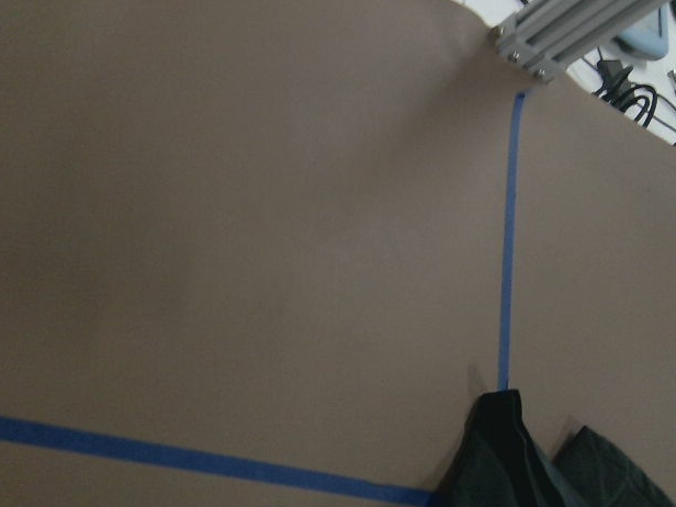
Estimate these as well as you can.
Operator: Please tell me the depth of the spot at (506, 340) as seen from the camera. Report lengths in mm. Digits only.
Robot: 364
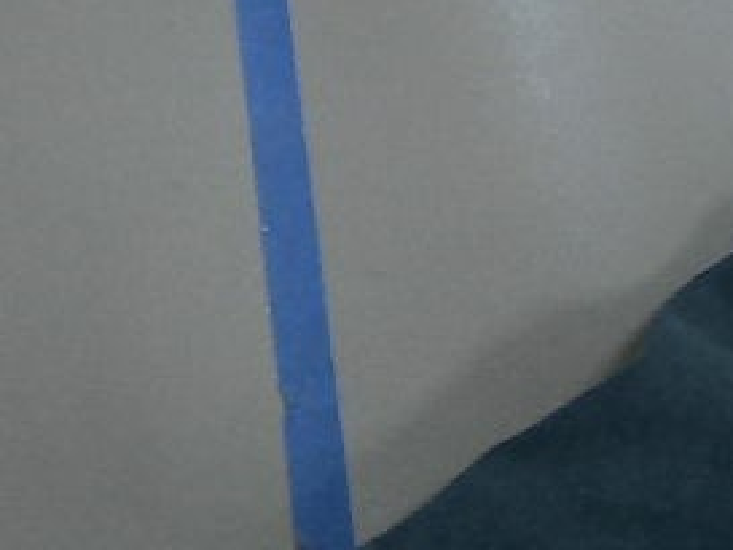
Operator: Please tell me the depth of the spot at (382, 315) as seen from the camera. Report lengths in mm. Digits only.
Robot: 220
